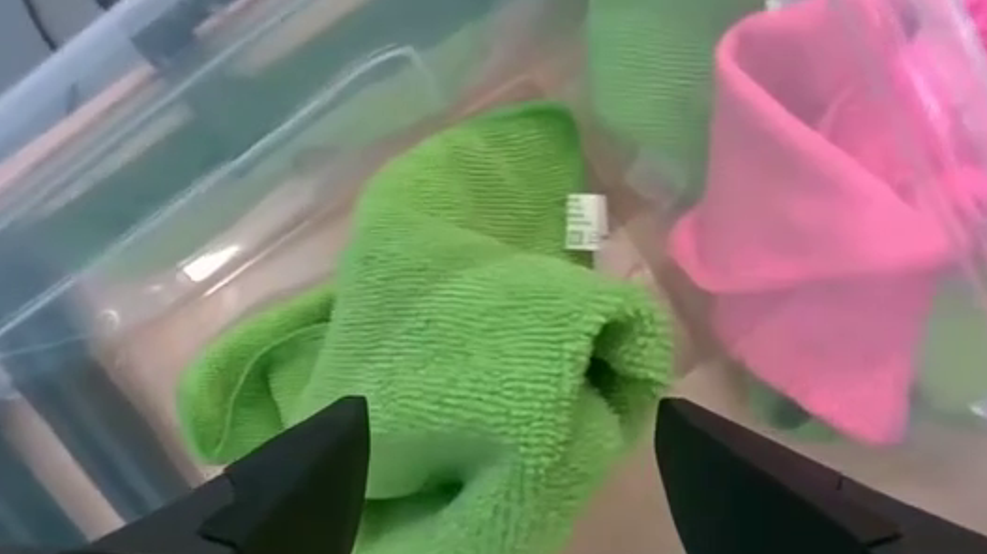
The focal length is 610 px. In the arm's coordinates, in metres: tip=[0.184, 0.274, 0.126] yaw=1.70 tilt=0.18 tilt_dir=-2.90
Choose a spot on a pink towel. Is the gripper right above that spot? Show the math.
Pink towel: pixel (817, 242)
Going straight down, the gripper lands at: (512, 385)
Gap right in the picture ≈ 0.095 m
Gap up in the picture ≈ 0.031 m
Picture right, in the arm's axes = (cos(yaw), sin(yaw)) = (cos(1.70), sin(1.70)) = (-0.129, 0.992)
Picture up, in the arm's axes = (-sin(yaw), cos(yaw)) = (-0.992, -0.129)
Move = gap right × picture right + gap up × picture up = 0.095 × (-0.129, 0.992) + 0.031 × (-0.992, -0.129) = (-0.043, 0.090) m
Target = tip + move = (0.184, 0.274) + (-0.043, 0.090) = (0.141, 0.364) m
Distance to move = √((-0.043)² + 0.090²) = 0.100 m
Lined up (within 0.02 m)? 0.100 ≥ 0.02, so no
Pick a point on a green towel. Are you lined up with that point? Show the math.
Green towel: pixel (500, 349)
Going straight down, the gripper lands at: (512, 385)
Gap right in the picture ≈ -0.002 m
Gap up in the picture ≈ 0.007 m
Picture right, in the arm's axes = (cos(yaw), sin(yaw)) = (cos(1.70), sin(1.70)) = (-0.129, 0.992)
Picture up, in the arm's axes = (-sin(yaw), cos(yaw)) = (-0.992, -0.129)
Move = gap right × picture right + gap up × picture up = -0.002 × (-0.129, 0.992) + 0.007 × (-0.992, -0.129) = (-0.007, -0.003) m
Target = tip + move = (0.184, 0.274) + (-0.007, -0.003) = (0.177, 0.271) m
Distance to move = √((-0.007)² + (-0.003)²) = 0.008 m
Lined up (within 0.02 m)? 0.008 < 0.02, so yes
